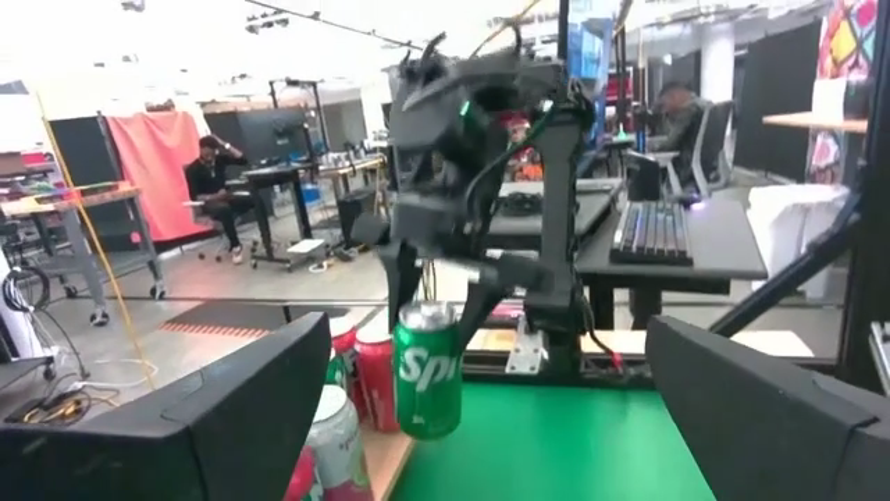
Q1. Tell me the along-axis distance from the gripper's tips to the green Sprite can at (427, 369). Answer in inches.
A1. 9.2 in.

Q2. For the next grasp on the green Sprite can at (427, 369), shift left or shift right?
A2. Left.

